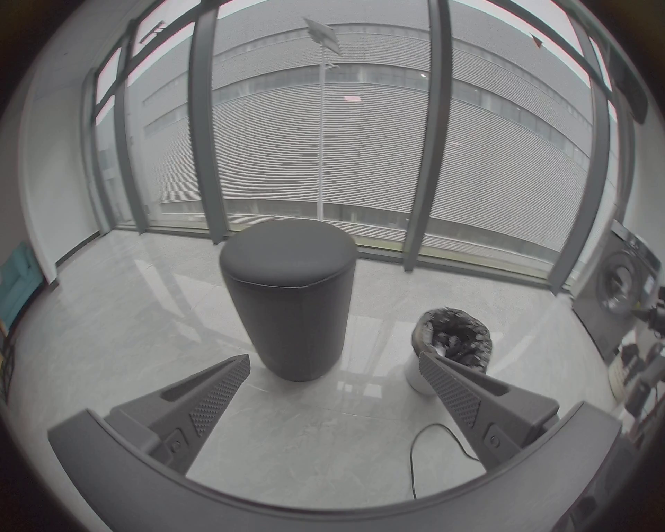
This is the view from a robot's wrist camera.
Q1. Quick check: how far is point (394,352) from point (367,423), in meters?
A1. ~0.290 meters

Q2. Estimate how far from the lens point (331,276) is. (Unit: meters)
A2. ~0.318 meters

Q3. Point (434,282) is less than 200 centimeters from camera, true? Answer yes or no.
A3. yes

